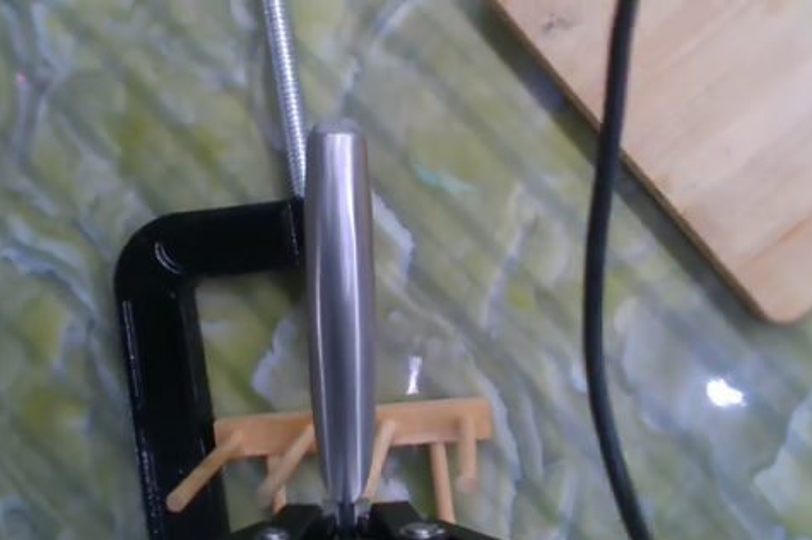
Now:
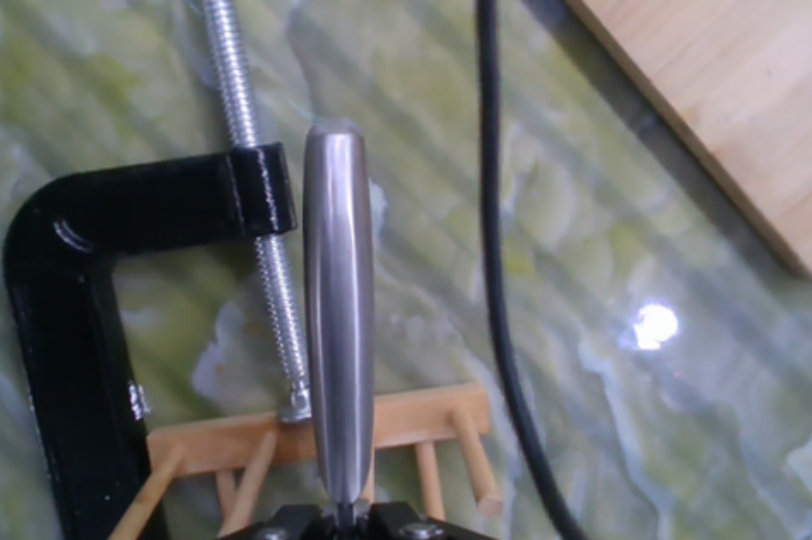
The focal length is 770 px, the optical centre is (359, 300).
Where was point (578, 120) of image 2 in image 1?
[573, 184]
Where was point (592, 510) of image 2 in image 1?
[580, 513]
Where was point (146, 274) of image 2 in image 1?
[221, 293]
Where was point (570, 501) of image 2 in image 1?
[561, 505]
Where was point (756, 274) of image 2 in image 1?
[724, 316]
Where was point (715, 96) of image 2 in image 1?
[683, 168]
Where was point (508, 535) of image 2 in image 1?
[508, 534]
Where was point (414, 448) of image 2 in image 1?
[428, 448]
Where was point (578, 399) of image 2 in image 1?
[570, 415]
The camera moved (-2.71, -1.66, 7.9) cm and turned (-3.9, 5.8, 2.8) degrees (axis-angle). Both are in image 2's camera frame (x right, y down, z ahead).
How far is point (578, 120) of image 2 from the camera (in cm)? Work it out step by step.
In image 1: (573, 184)
Lens distortion: small
Without the rotation = (573, 184) rotated by (3.9, -5.8, -2.8) degrees = (486, 125)
Parallax in x = 486 - 578 = -92 px
Pixels from centre = 486 - 359 = 127 px
Depth = (focal length * move right - pixels from centre * move ahead) / parallax = (770 * (-2.71) - 127 * 7.9) / (-92) = (-2086.7 - 1003.3) / (-92) = -3090 / (-92) = 33.6 cm
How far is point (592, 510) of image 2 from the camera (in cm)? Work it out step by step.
In image 1: (580, 513)
Lens distortion: small
Without the rotation = (580, 513) rotated by (3.9, -5.8, -2.8) degrees = (503, 445)
Parallax in x = 503 - 592 = -89 px
Pixels from centre = 503 - 359 = 144 px
Depth = (focal length * move right - pixels from centre * move ahead) / parallax = (770 * (-2.71) - 144 * 7.9) / (-89) = (-2086.7 - 1137.6) / (-89) = -3224.3 / (-89) = 36.2 cm
